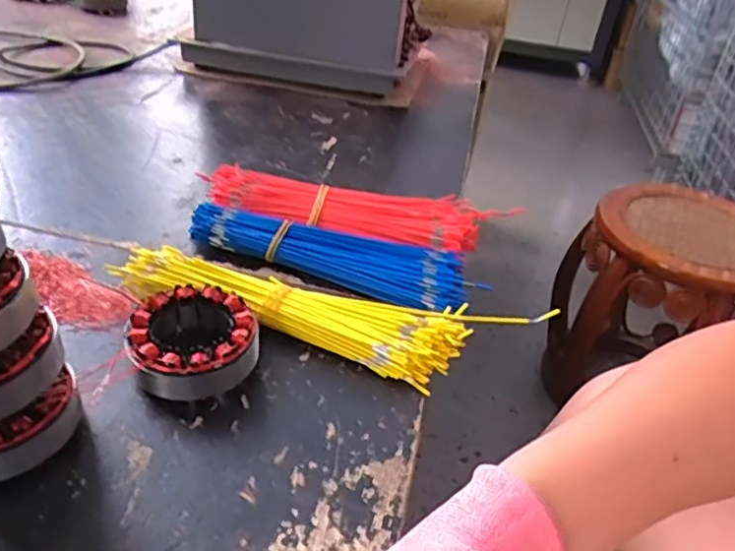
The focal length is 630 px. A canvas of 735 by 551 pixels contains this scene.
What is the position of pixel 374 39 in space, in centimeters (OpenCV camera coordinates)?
(0.9, -31.8, 85.5)

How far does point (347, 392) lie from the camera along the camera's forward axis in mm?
439

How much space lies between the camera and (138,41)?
41.16 inches

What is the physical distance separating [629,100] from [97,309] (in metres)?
2.421

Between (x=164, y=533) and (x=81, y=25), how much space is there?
3.214 ft

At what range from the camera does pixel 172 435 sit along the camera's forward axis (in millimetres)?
399

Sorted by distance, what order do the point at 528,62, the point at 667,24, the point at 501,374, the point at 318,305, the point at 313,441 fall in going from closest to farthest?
the point at 313,441, the point at 318,305, the point at 501,374, the point at 667,24, the point at 528,62

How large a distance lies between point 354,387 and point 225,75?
0.632m

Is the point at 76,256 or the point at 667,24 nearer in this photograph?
the point at 76,256

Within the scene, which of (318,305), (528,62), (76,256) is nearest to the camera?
(318,305)

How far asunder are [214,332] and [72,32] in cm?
78.6

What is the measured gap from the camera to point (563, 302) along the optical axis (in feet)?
3.956

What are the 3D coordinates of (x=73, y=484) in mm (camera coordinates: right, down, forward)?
(-171, 122, 366)

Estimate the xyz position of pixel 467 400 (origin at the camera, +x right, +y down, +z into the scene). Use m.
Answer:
(0.193, 0.241, 1.222)

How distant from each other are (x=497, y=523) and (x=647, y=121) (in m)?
2.152

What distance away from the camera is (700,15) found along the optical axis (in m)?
1.790

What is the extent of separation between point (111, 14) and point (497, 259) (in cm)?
100.6

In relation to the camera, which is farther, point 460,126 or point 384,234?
point 460,126

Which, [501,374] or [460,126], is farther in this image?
[501,374]

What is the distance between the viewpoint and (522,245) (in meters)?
1.656

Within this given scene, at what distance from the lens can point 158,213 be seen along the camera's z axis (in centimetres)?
60.0

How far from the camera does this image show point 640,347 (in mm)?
1329

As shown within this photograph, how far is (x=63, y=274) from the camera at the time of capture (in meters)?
0.508
